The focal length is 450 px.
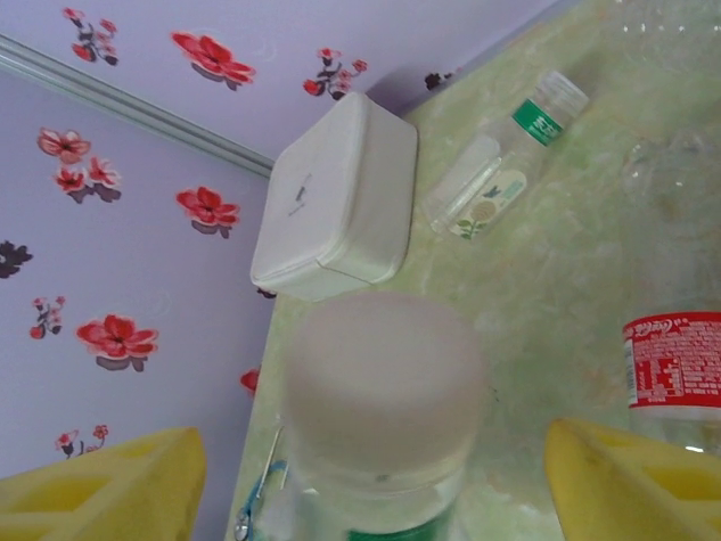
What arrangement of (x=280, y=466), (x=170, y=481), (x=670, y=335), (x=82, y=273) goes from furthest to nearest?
(x=82, y=273) > (x=280, y=466) > (x=670, y=335) > (x=170, y=481)

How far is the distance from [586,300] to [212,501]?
70.4cm

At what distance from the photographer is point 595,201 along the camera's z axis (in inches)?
13.32

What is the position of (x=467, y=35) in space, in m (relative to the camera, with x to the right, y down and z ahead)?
(0.127, -0.277, 0.520)

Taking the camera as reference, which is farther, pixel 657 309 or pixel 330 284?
pixel 330 284

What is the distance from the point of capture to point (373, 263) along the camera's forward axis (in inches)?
19.88

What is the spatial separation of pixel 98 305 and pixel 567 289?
684mm

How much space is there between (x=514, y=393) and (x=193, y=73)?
0.634 m

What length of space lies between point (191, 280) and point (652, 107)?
0.708 meters

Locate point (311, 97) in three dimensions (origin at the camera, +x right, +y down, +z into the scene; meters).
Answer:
(-0.074, -0.264, 0.677)

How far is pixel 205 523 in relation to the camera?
0.738 meters

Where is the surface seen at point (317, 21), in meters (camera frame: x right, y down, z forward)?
(-0.053, -0.305, 0.540)

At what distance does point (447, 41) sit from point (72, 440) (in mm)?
764

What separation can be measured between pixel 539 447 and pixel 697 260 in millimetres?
163

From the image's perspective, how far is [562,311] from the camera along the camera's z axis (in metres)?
0.334

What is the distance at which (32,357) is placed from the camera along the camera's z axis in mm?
648

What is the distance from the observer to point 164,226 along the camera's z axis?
776mm

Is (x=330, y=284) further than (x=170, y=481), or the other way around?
(x=330, y=284)

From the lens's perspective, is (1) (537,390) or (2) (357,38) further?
(2) (357,38)

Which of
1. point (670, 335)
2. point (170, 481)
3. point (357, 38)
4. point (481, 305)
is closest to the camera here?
point (170, 481)

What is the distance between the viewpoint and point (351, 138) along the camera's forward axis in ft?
1.685

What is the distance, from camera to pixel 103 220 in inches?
28.51

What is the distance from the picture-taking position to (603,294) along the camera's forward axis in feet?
1.023
